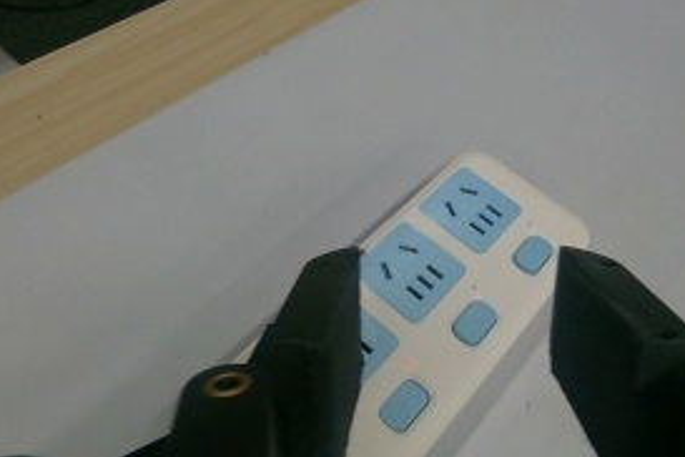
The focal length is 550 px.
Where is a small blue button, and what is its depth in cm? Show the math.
Location: (402, 408)
Edges: (387, 426), (420, 388)
Size in pixels = sqrt((420 - 387)**2 + (426 - 388)**2) = 50 px
Actual size ~ 1.7 cm
Depth = focal length * actual size / size in pixels = 550 * 1.7 / 50 = 18.7 cm
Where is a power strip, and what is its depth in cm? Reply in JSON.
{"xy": [457, 259], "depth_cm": 22.0}
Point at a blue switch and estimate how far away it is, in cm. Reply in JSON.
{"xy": [533, 254], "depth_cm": 22.5}
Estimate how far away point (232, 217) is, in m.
0.251
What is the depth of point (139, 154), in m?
0.261
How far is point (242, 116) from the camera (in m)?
0.282
